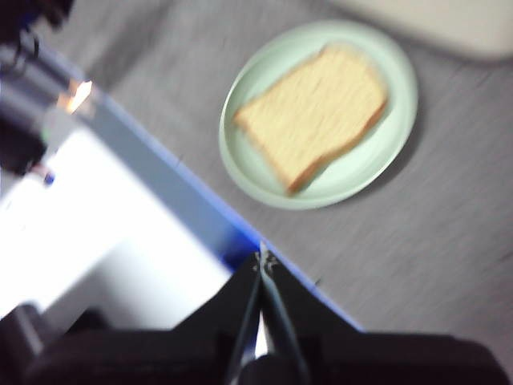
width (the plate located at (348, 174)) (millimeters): 227
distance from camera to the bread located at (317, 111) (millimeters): 377
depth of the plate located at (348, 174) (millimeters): 364
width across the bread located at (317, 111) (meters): 0.143
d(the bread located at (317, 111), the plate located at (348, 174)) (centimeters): 7.3
